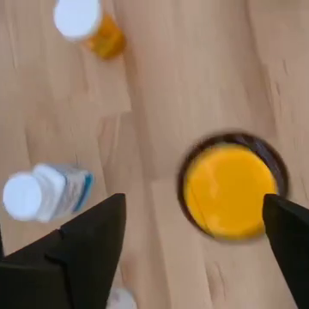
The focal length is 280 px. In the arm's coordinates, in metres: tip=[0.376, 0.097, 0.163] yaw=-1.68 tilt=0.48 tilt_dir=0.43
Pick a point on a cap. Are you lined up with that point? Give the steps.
Cap: pixel (229, 190)
Going straight down, the gripper lands at: (208, 197)
Offset right in the picture ≈ 0.011 m
Offset up in the picture ≈ 0.004 m
Picture right, in the arm's axes = (cos(yaw), sin(yaw)) = (cos(-1.68), sin(-1.68)) = (-0.109, -0.994)
Picture up, in the arm's axes = (-sin(yaw), cos(yaw)) = (0.994, -0.109)
Move = offset right × picture right + offset up × picture up = 0.011 × (-0.109, -0.994) + 0.004 × (0.994, -0.109) = (0.003, -0.011) m
Goal = tip + move = (0.376, 0.097) + (0.003, -0.011) = (0.379, 0.086) m
Distance to move = √(0.003² + (-0.011)²) = 0.011 m
Lined up (within 0.02 m)? 0.011 < 0.02, so yes
